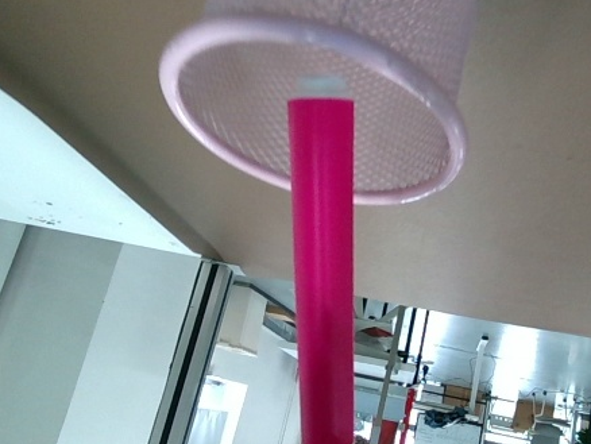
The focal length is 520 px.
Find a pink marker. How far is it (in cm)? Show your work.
Position in the image: (324, 304)
Opposite edges: (297, 329), (354, 329)
Span in the image = 354 - 297 = 57 px
True span: about 1.4 cm
Depth = focal length * true span / span in the image = 520 * 1.4 / 57 = 12.8 cm
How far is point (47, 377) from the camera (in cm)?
129.6
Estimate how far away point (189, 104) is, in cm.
14.4
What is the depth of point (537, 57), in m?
0.24
